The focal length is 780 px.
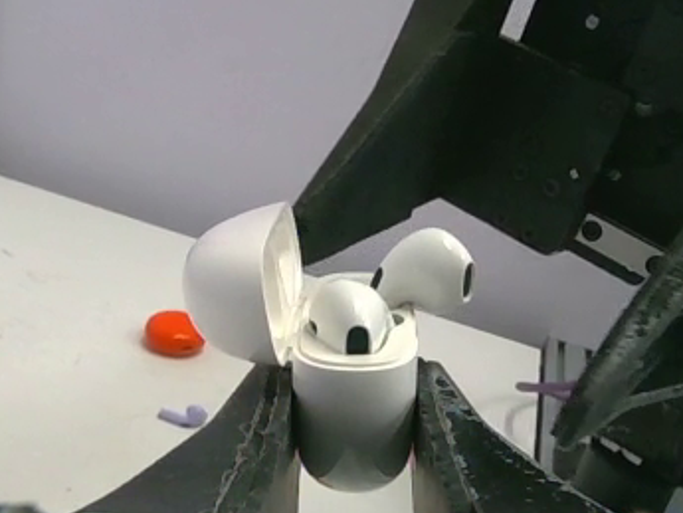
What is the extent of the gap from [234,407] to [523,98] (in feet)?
0.446

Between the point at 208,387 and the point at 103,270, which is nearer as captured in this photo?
the point at 208,387

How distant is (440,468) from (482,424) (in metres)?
0.017

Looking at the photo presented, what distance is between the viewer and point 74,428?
0.507 metres

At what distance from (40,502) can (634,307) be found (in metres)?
0.394

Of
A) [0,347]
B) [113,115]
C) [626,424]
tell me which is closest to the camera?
[626,424]

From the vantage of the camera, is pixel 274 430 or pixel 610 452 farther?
pixel 610 452

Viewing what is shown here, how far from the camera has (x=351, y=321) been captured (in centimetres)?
12.0

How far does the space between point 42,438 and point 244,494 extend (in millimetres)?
452

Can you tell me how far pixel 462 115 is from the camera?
210 millimetres

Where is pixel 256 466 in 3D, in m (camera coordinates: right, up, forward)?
(-0.010, -0.025, 0.092)

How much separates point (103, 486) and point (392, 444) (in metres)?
0.385

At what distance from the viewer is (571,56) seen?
21.3 centimetres

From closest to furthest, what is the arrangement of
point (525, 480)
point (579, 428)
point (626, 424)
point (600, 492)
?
point (525, 480) < point (579, 428) < point (626, 424) < point (600, 492)

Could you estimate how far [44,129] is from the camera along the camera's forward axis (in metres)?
0.905

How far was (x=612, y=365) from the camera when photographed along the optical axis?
13.9cm

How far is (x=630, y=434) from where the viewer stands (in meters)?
0.464

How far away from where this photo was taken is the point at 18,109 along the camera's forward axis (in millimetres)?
907

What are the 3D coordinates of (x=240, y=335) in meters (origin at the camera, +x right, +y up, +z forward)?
(-0.016, -0.013, 0.124)

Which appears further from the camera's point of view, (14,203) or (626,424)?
(14,203)

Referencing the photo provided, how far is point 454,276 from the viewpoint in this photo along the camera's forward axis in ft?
0.454

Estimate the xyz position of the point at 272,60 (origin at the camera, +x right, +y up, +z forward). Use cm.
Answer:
(-7.1, 20.2, 81.2)

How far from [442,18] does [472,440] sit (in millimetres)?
118
